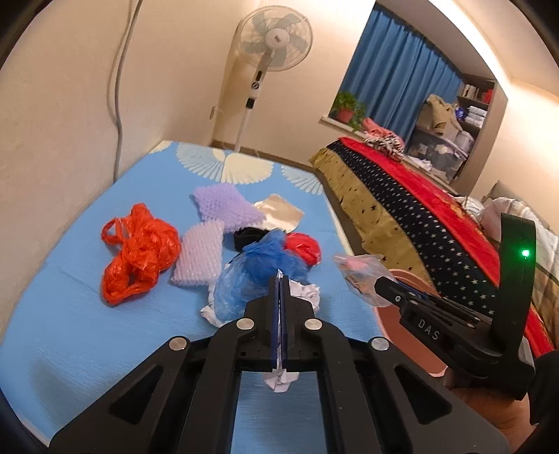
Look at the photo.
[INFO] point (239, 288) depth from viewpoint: 20.1 centimeters
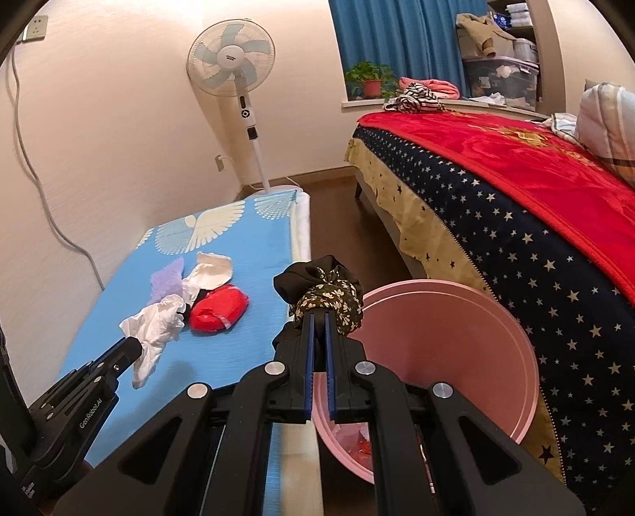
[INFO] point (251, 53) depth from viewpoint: 87.4 centimeters
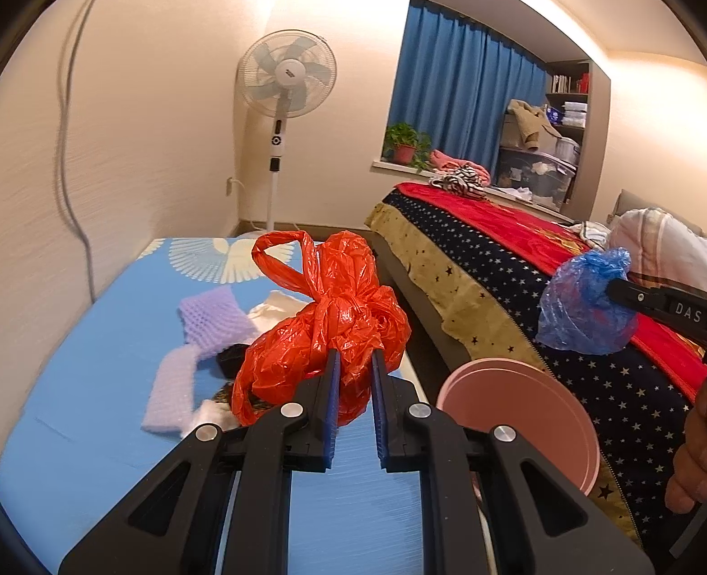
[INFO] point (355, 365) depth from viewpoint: 12.0 centimeters
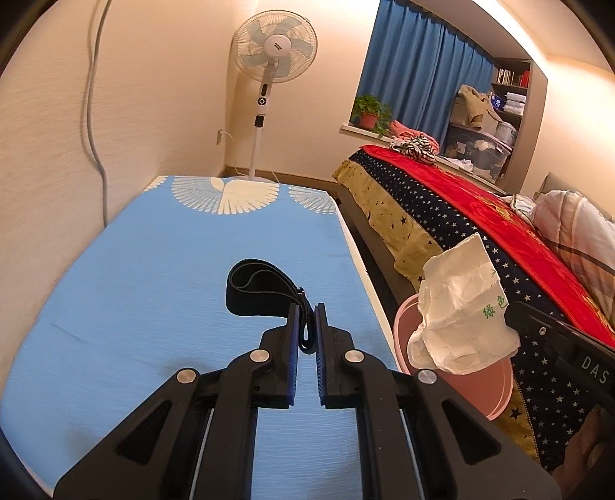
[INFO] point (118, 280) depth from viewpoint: 24.2 centimeters
